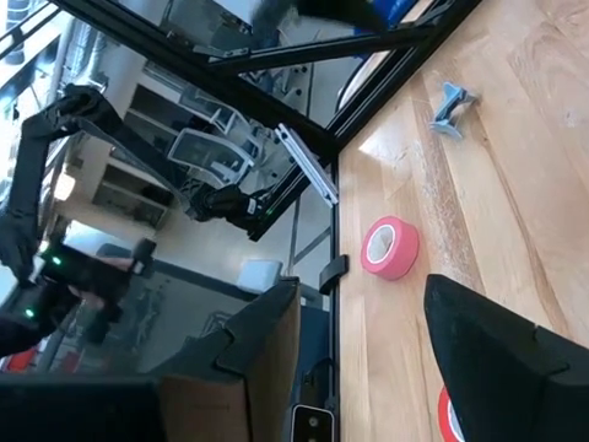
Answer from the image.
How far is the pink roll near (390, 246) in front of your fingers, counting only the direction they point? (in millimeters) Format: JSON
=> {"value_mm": 269}
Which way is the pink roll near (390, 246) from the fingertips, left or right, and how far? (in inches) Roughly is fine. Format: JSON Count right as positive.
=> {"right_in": 2}
